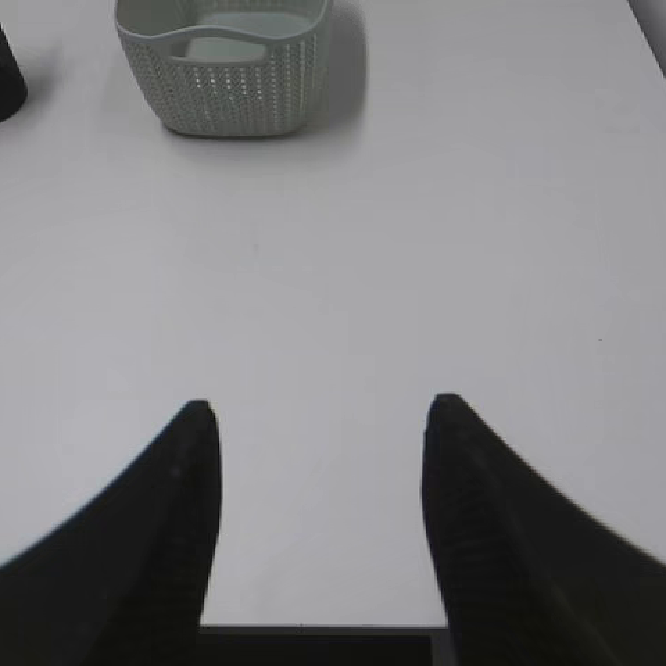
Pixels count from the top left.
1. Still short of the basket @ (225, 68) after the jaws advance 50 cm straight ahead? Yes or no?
No.
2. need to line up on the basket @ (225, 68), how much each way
Left by 6 cm and up by 3 cm.
